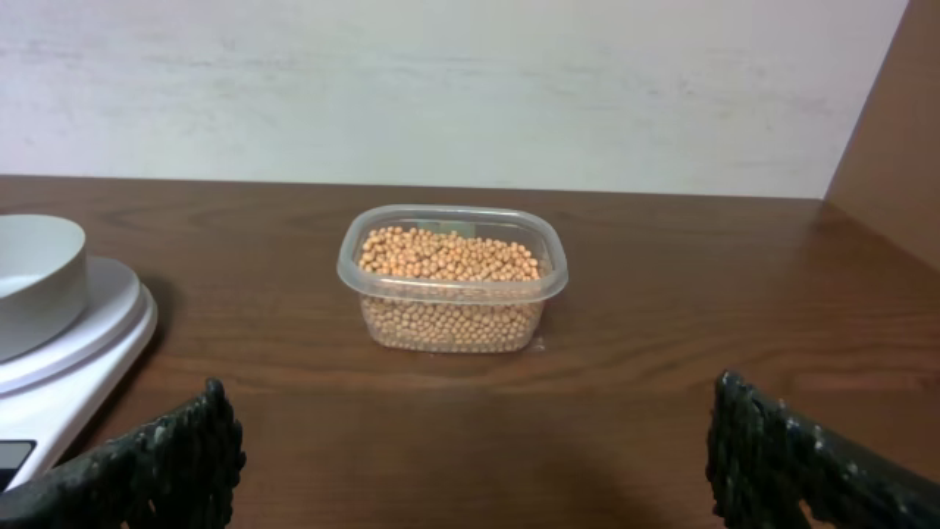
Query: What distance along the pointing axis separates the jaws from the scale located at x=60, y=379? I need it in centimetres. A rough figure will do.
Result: Close to 15 centimetres.
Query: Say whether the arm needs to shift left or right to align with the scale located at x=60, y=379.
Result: Going by the photo, left.
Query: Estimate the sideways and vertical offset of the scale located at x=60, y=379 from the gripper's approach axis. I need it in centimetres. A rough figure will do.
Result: You'd move 24 centimetres to the left and 11 centimetres down.
